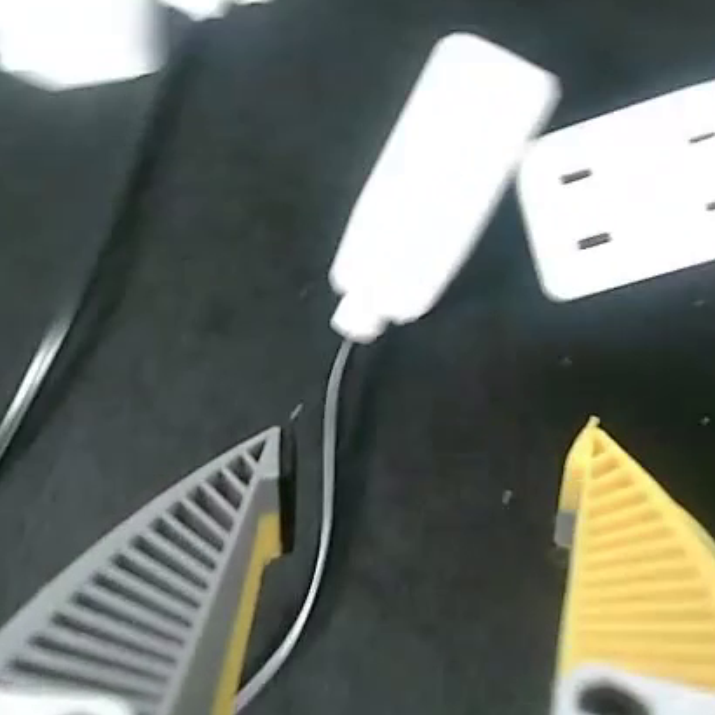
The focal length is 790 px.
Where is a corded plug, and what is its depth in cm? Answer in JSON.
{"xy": [445, 157], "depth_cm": 14.1}
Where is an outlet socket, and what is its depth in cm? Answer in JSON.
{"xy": [682, 182], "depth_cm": 13.6}
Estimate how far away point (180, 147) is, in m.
0.186
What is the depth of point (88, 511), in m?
0.187
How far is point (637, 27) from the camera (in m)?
0.160
